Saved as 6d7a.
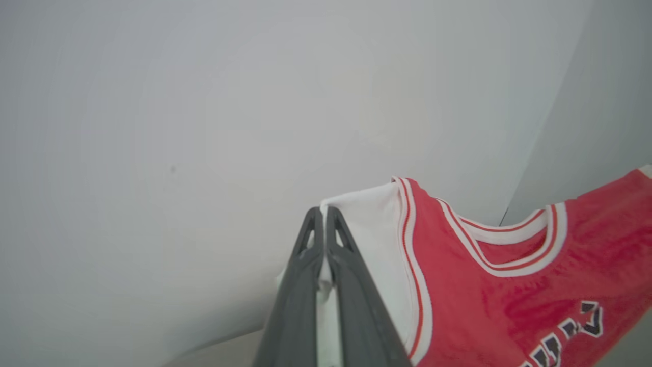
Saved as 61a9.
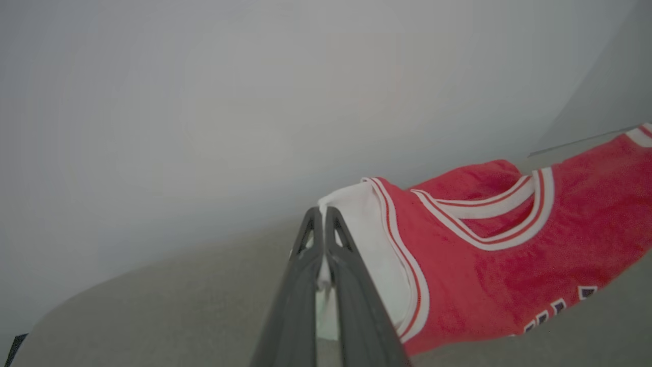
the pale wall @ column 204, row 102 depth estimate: 28 cm.
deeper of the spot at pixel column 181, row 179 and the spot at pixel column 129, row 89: The spot at pixel column 181, row 179.
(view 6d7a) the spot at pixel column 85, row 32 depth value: 27 cm.
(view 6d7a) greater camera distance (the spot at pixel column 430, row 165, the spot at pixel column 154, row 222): The spot at pixel column 430, row 165.
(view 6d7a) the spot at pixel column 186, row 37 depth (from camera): 30 cm.
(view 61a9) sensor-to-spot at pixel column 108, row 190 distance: 33 cm.
